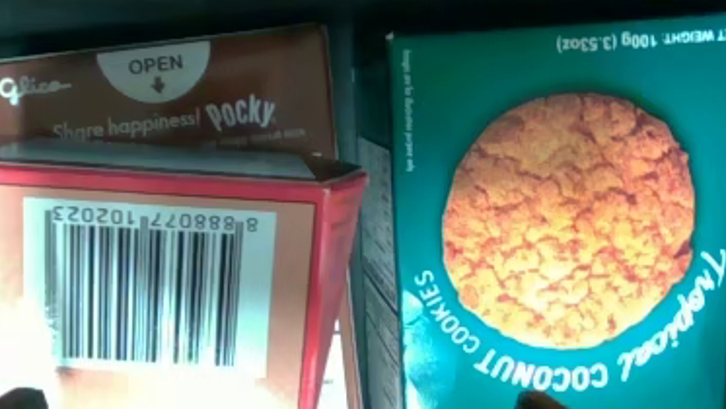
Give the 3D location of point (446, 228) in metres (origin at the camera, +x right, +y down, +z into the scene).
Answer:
(0.016, 0.005, 0.133)

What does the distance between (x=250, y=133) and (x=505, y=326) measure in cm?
6.8

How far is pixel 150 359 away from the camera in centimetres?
9.7

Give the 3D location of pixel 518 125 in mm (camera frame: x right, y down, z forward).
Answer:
(30, -16, 132)

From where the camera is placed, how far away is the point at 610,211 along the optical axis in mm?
139

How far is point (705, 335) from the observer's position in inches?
5.83

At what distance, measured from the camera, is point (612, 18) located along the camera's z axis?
0.136 metres

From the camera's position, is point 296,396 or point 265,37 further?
point 265,37

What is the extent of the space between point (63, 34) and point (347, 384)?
99 millimetres

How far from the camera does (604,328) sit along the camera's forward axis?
143mm

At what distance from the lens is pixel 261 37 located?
13.4cm

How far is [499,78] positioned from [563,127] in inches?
0.67

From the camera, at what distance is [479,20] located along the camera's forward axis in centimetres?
13.1

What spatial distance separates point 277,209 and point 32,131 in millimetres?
66

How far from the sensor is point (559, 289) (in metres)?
0.140

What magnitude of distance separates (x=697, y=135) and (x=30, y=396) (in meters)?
0.136

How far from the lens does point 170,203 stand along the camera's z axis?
3.67 inches

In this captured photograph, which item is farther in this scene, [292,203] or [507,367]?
[507,367]

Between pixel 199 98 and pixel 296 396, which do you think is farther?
pixel 199 98

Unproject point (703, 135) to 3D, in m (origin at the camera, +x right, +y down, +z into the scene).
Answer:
(0.070, -0.014, 0.142)

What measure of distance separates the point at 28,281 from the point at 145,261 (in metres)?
0.018
